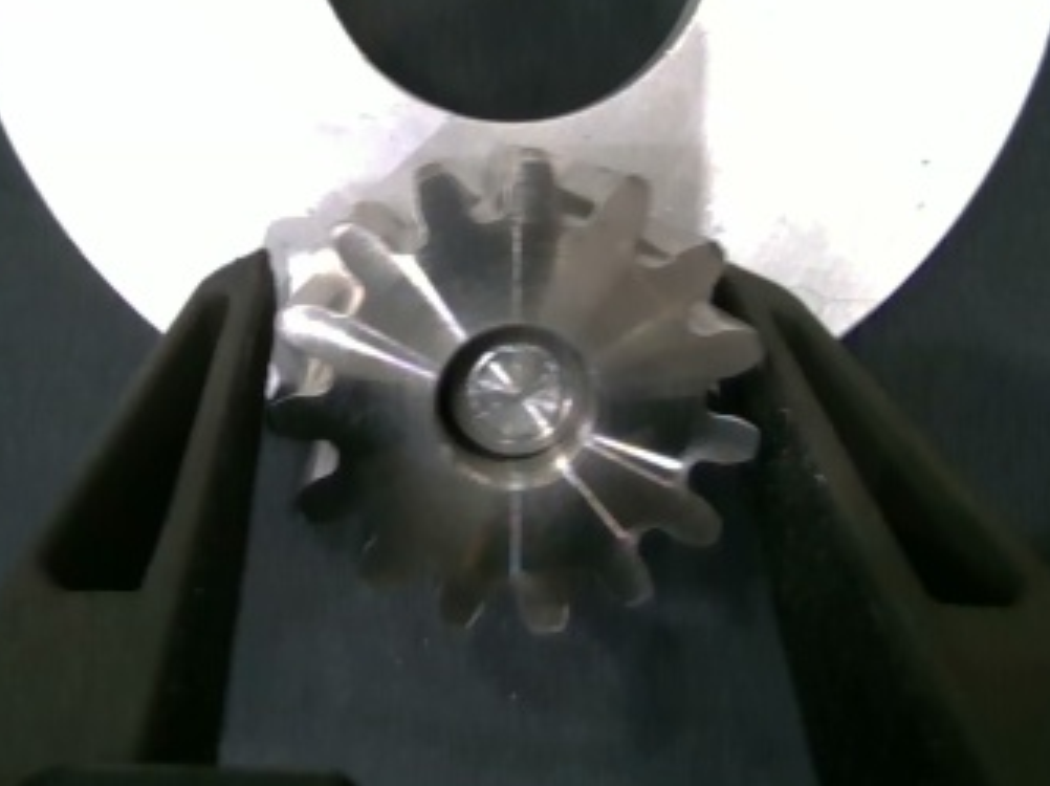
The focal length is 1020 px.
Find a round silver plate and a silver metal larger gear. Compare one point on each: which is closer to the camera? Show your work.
Round silver plate: at (193, 99), depth: about 12.8 cm
Silver metal larger gear: at (513, 344), depth: about 10.1 cm
Compare the depths: 10.1 < 12.8
Closer to the camera: silver metal larger gear
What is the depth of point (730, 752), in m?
0.155
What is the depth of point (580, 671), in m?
0.152
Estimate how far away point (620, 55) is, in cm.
13.3
